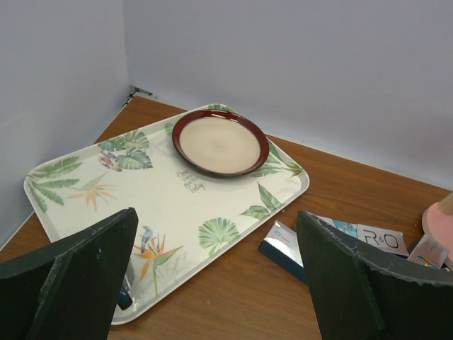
- Given the gripper's current pointing direction, how far ahead of the fingertips is the tray at pixel (x=197, y=215)?
- 7.0 inches
- gripper has to go right for the tray at pixel (x=197, y=215)? Yes or no?
- no
